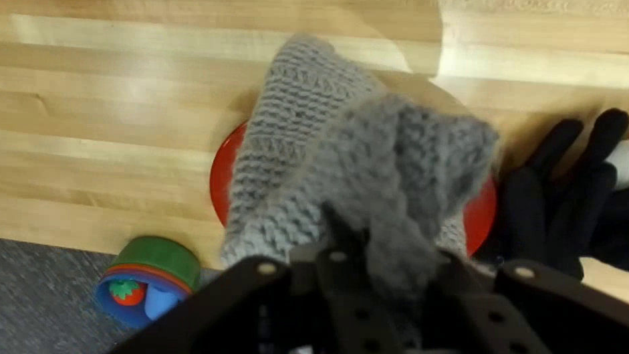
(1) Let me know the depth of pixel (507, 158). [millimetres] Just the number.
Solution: 426
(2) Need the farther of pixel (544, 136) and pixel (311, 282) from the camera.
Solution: pixel (544, 136)
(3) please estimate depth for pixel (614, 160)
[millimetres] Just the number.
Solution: 368
